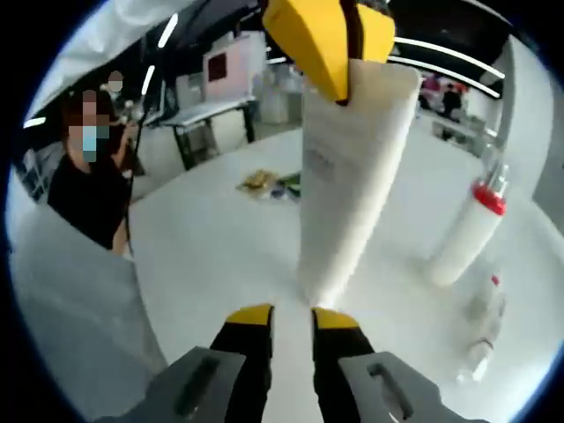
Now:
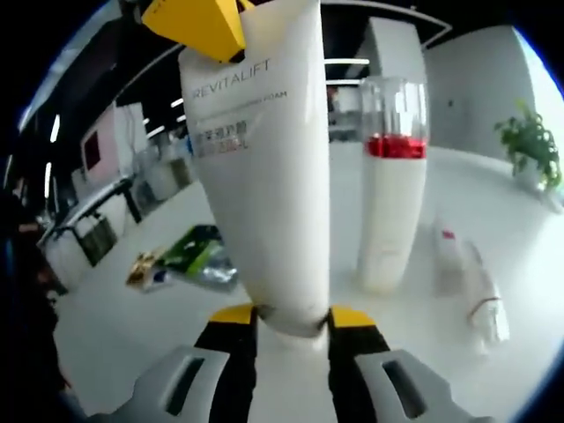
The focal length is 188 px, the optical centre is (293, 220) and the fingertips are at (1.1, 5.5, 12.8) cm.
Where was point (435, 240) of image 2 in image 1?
[485, 276]
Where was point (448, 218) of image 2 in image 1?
[503, 269]
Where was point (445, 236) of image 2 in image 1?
[492, 279]
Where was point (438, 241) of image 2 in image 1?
[486, 278]
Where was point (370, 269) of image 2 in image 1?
[435, 265]
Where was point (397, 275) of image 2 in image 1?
[447, 282]
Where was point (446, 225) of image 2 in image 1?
[498, 272]
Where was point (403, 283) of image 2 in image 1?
[447, 291]
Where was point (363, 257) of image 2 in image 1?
[435, 255]
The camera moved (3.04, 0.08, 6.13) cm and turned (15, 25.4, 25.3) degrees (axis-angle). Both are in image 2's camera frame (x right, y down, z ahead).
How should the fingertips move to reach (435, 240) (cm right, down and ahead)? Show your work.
In image 1: (485, 276)
Lens distortion: too large to triangulate
Estimated depth ≈ 16.6 cm
Right of the camera ≈ 16.1 cm
Down from the camera ≈ 2.2 cm
Offset = (right, down, depth) − fingertips = (16.1, 2.2, 16.6) − (1.1, 5.5, 12.8) = (15.0, -3.3, 3.8) cm
Between the fingers? no
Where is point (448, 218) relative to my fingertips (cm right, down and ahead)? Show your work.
In image 1: (503, 269)
Lens distortion: too large to triangulate
Estimated depth ≈ 21.9 cm
Right of the camera ≈ 24.4 cm
Down from the camera ≈ -0.2 cm
Offset = (right, down, depth) − fingertips = (24.4, -0.2, 21.9) − (1.1, 5.5, 12.8) = (23.3, -5.7, 9.1) cm
Between the fingers? no
